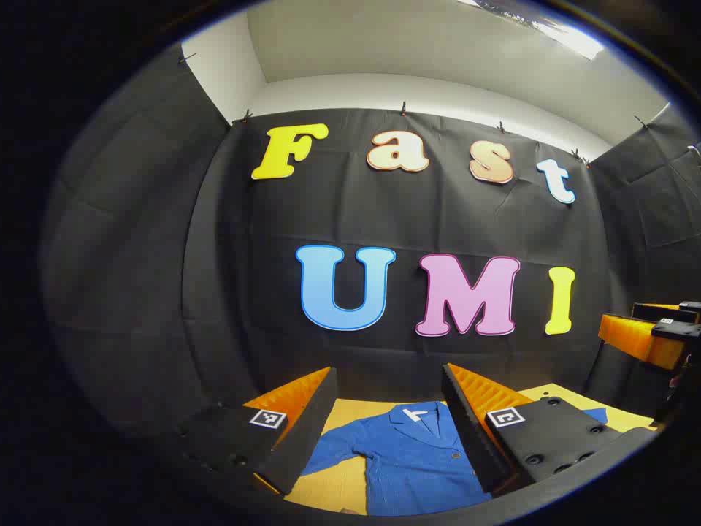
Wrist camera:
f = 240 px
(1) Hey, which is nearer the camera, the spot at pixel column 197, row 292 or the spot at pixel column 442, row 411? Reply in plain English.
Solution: Pretty sure it's the spot at pixel column 442, row 411.
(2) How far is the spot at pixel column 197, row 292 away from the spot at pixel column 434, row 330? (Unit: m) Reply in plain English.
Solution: About 0.90 meters.
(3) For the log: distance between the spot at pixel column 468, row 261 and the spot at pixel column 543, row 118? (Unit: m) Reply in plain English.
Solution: They're about 1.16 meters apart.
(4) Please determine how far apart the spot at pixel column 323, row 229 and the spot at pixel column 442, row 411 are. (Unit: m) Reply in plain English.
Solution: Looks like 0.81 meters.
